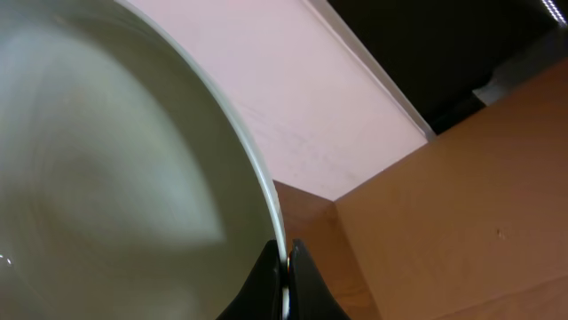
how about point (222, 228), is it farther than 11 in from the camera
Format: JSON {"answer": false}
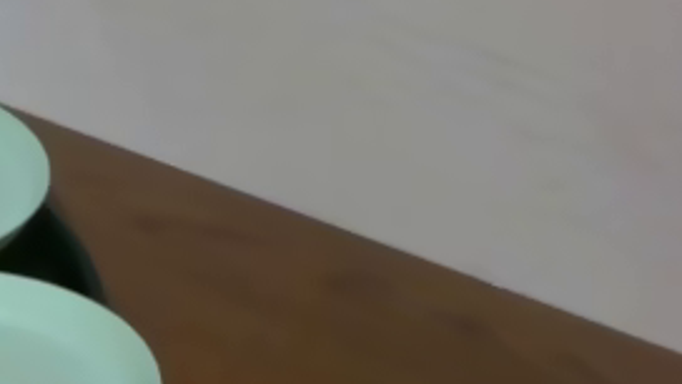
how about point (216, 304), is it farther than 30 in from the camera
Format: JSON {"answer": false}
